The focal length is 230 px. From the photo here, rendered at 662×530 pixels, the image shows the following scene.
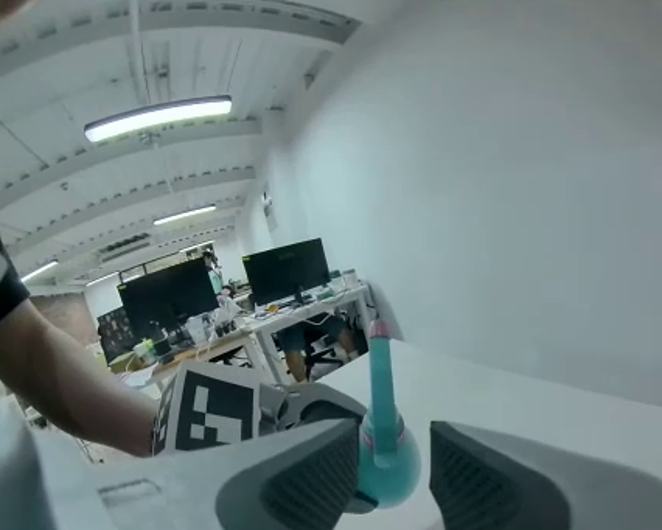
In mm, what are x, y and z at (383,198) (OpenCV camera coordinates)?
(336, -459, 1564)

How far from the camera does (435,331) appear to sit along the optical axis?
140.7 centimetres

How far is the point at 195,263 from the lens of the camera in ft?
5.149

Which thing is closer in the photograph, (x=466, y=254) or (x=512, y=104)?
(x=512, y=104)

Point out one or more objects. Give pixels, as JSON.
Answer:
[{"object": "bottle", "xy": [381, 451]}]

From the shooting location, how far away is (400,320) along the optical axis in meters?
1.719

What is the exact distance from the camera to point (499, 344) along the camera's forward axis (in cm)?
99.5

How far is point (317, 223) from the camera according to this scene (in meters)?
2.481

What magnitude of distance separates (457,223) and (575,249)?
0.588 meters

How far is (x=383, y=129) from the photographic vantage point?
1415mm

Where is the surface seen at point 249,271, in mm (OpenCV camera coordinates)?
(-561, 35, 1653)

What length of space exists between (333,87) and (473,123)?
4.298 feet

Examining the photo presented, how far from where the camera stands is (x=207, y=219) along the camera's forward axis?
5.089 metres

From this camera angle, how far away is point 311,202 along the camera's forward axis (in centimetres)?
249.8

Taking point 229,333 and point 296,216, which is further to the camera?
point 296,216

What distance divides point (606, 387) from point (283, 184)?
3.145 meters

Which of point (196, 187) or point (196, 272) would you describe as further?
point (196, 187)

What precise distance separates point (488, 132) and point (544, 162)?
0.951 feet
